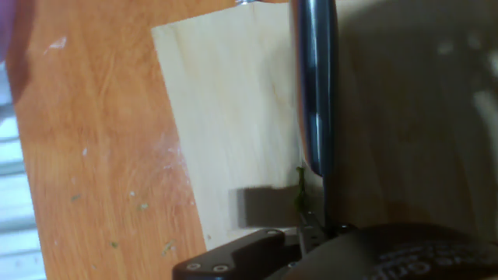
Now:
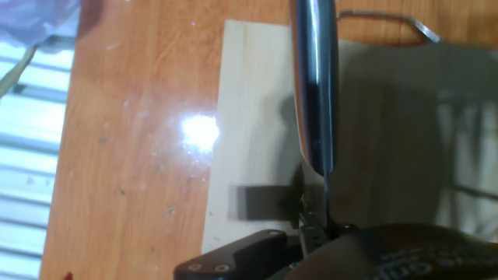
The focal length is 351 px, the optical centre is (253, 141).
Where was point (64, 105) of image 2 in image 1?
[24, 175]
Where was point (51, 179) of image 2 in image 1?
[39, 254]
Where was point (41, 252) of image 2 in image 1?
out of view
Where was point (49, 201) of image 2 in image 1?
[43, 277]
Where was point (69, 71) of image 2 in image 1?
[17, 138]
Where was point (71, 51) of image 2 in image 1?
[14, 118]
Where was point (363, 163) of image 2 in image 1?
[353, 127]
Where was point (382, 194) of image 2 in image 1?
[385, 153]
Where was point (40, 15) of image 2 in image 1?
out of view
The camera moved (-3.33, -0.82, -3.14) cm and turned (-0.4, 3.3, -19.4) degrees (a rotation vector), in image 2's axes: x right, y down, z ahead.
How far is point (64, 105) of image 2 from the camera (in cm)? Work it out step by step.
Same point in image 1: (24, 175)
Lens distortion: small
With the camera's turn undone = (24, 175) rotated by (0.4, -3.3, 19.4) degrees = (-3, 89)
Parallax in x = -3 - 64 = -67 px
Pixels from centre = -3 - 253 = -256 px
Depth = (focal length * move right - pixels from centre * move ahead) / parallax = (351 * (-3.33) - (-256) * (-3.14)) / (-67) = (-1168.83 - 803.84) / (-67) = -1972.67 / (-67) = 29.4 cm
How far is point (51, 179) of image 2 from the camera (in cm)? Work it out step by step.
Same point in image 1: (39, 254)
Lens distortion: small
With the camera's turn undone = (39, 254) rotated by (0.4, -3.3, 19.4) degrees = (-16, 172)
Parallax in x = -16 - 51 = -67 px
Pixels from centre = -16 - 253 = -269 px
Depth = (focal length * move right - pixels from centre * move ahead) / parallax = (351 * (-3.33) - (-269) * (-3.14)) / (-67) = (-1168.83 - 844.66) / (-67) = -2013.49 / (-67) = 30.1 cm
